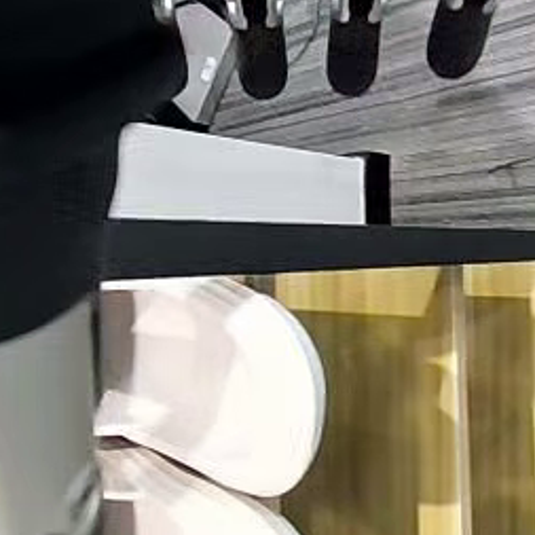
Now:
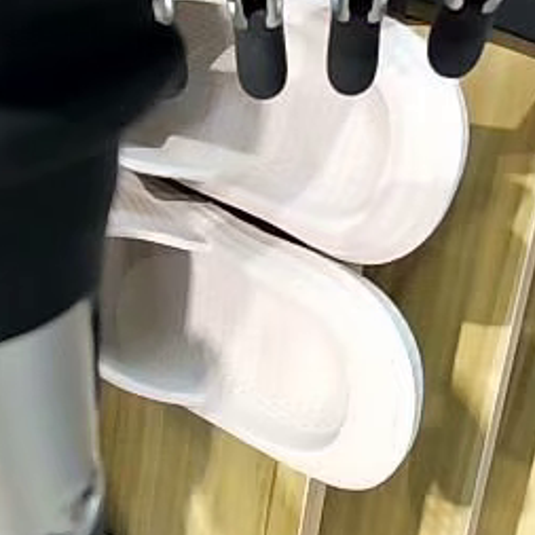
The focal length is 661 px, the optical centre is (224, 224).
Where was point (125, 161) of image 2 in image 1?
hidden
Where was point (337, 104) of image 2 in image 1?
[223, 358]
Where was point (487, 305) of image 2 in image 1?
[435, 484]
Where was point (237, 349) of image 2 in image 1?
out of view
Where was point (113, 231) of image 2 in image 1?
hidden
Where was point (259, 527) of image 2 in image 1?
out of view
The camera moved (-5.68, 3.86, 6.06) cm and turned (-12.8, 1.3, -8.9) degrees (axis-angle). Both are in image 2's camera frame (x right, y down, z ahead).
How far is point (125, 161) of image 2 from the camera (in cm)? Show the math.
In image 1: hidden, so can't triangulate
Estimated depth ≈ 31.0 cm
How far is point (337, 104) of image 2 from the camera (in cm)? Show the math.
In image 1: (223, 358)
Lens distortion: small
Corrected for the turn = (223, 358) rotated by (12.8, -1.3, 8.9) degrees = (199, 206)
Parallax in x = 199 - 337 = -138 px
Pixels from centre = 199 - 224 = -25 px
Depth = (focal length × move right - pixels from centre × move ahead) / parallax = (661 × (-5.68) - (-25) × 6.06) / (-138) = (-3754.48 - (-151.5)) / (-138) = -3602.98 / (-138) = 26.1 cm
